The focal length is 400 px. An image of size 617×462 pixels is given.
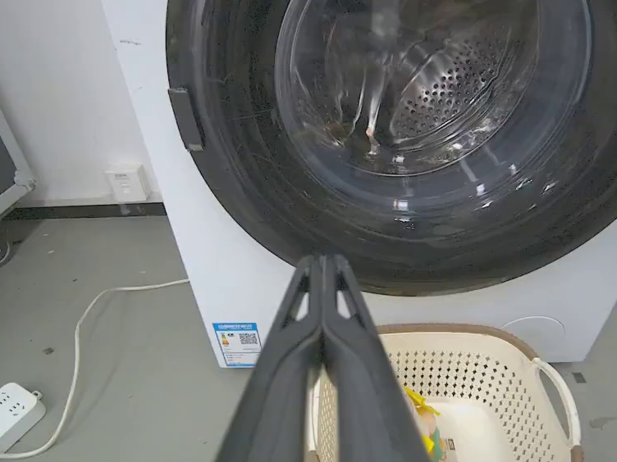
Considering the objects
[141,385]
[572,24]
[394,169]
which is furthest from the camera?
[141,385]

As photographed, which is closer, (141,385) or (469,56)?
(469,56)

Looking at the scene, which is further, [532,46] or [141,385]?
[141,385]

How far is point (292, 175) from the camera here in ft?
1.457

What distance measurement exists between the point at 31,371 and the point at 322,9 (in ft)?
2.644

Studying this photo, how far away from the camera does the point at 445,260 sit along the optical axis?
0.454 metres

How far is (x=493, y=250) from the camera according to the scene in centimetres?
44.1

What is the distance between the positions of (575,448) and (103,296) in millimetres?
907

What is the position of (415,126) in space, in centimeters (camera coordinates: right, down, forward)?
(12.3, -12.0, 45.8)

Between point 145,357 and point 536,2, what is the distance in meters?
0.793

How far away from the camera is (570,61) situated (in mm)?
380

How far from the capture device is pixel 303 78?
0.423 metres

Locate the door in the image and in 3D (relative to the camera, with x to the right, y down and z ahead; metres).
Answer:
[446,115], at (0.156, -0.130, 0.448)

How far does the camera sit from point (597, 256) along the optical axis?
0.487 metres

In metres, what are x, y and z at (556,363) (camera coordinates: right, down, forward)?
(0.423, 0.227, 0.646)

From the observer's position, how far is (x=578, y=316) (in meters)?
0.549

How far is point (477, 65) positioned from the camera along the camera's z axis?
416mm

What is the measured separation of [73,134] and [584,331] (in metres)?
1.193
